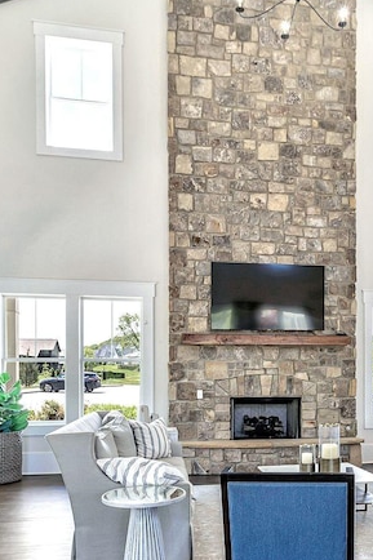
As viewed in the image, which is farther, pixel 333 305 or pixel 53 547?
pixel 333 305

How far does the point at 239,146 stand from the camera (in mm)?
8136

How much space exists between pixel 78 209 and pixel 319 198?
3.11 m

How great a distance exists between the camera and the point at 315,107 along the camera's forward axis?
8.34 m

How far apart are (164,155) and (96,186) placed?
0.95 metres

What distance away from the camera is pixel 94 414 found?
185 inches

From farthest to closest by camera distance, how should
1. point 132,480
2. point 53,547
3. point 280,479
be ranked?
point 53,547 → point 132,480 → point 280,479

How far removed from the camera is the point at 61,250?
7.88 meters

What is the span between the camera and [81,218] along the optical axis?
796 cm

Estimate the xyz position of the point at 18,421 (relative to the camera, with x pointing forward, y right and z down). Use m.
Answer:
(7.04, -1.90, 1.65)

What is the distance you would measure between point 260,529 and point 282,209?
5.84 meters

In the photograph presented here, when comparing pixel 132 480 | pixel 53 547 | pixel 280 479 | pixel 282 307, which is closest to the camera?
pixel 280 479

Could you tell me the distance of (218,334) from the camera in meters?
7.67

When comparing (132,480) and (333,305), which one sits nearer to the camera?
(132,480)

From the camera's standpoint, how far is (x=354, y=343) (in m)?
7.94

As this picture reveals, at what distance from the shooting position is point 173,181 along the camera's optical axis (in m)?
8.00

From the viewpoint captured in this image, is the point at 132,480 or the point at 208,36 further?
the point at 208,36

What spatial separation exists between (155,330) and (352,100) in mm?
4093

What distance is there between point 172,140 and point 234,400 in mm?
3388

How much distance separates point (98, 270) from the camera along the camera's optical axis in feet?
25.8

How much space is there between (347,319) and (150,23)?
452cm

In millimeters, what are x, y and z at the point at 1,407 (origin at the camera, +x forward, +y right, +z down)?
(6981, -2062, 1467)

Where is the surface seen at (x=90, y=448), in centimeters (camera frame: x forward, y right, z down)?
(362, -57, 102)
